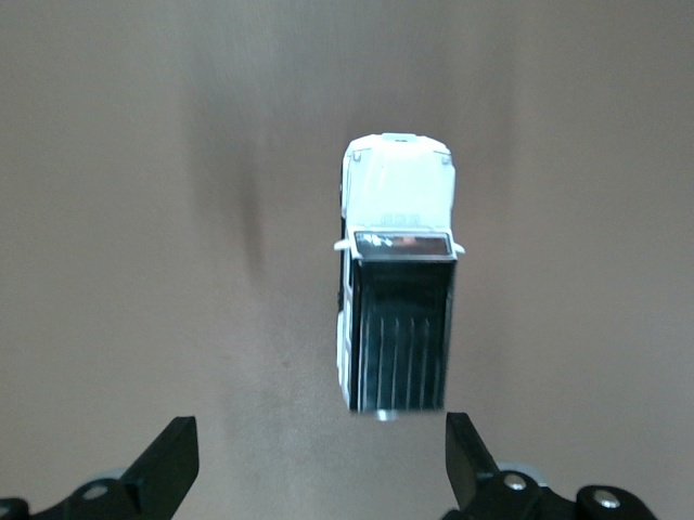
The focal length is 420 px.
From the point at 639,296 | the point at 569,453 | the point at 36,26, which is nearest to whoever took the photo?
the point at 36,26

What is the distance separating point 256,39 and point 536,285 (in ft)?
0.623

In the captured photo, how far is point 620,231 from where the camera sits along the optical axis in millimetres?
225

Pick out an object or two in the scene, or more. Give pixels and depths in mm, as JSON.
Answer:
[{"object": "white jeep toy", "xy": [397, 271], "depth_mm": 136}]

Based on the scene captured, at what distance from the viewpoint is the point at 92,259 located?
0.701 ft

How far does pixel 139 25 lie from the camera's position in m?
0.191

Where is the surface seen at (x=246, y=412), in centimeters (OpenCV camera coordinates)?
(-5.9, 8.4, 23.8)

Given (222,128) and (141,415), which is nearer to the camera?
(222,128)

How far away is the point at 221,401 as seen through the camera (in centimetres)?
23.6

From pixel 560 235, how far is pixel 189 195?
0.194 metres

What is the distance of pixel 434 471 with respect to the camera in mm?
254

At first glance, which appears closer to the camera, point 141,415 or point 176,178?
point 176,178

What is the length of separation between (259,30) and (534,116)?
0.458 feet

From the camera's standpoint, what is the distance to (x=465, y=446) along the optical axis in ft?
0.407

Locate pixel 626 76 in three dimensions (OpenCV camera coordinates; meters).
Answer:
(0.137, -0.094, 0.207)

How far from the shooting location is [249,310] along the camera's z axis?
0.224m

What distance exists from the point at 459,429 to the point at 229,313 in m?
0.137

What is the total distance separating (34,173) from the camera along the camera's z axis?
0.203 meters
